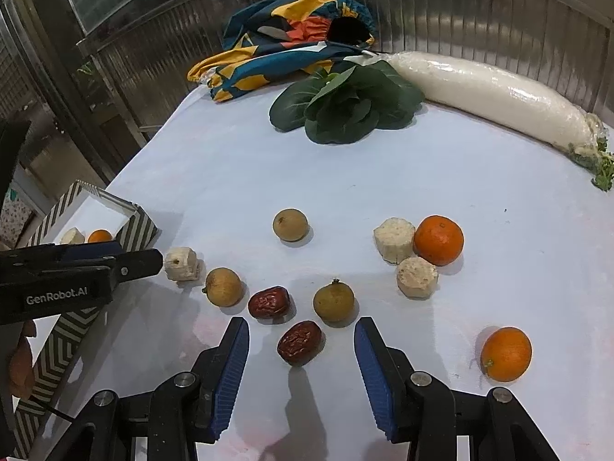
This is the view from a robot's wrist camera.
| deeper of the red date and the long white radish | the long white radish |
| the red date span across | 2.9 cm |
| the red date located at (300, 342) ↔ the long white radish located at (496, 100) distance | 31.8 cm |
